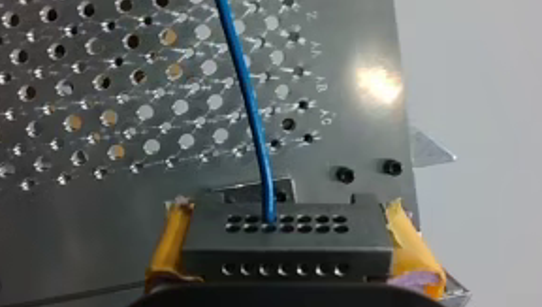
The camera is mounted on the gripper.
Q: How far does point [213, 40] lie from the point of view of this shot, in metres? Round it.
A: 0.32
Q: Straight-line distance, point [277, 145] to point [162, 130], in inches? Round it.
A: 3
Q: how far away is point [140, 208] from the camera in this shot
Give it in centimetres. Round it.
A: 33
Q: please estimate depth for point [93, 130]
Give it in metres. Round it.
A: 0.32
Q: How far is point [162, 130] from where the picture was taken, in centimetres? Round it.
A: 32
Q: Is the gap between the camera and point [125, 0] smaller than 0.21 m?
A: Nope
